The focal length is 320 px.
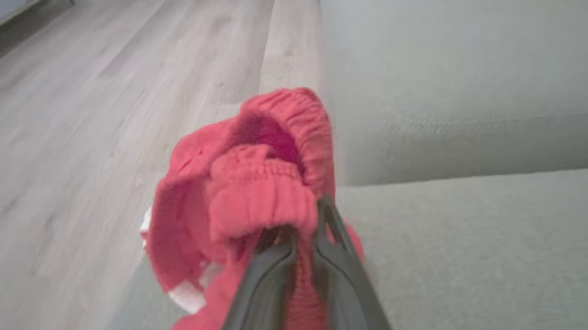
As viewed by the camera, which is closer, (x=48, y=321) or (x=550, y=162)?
(x=550, y=162)

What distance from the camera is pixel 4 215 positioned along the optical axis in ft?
2.831

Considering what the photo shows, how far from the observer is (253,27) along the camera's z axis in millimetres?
1593

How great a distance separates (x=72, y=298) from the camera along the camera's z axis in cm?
66.0

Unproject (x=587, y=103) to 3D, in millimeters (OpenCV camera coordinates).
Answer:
(359, -76, 374)

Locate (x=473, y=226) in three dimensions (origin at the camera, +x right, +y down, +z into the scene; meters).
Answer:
(0.138, 0.048, 0.242)

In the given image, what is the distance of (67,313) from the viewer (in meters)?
0.640

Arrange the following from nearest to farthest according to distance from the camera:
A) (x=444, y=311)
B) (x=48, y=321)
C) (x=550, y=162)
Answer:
(x=444, y=311) < (x=550, y=162) < (x=48, y=321)

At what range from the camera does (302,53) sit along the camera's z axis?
131.5 cm

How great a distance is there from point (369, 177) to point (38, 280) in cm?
75.5

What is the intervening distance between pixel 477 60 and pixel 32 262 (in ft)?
3.234

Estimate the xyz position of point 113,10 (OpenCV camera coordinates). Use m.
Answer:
(-1.170, -1.005, 2.116)

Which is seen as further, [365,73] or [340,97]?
[340,97]

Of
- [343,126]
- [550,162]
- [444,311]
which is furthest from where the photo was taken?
[343,126]

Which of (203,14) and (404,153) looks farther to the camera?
(203,14)

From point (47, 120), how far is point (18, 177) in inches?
12.42

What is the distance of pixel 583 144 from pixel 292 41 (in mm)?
1208

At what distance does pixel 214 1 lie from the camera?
198.4 centimetres

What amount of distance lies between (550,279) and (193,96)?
115.9cm

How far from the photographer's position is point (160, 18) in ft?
6.173

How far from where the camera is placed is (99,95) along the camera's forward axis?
1.287 metres

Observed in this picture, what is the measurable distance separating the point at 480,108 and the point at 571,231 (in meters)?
0.208

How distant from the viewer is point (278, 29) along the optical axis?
1529 millimetres
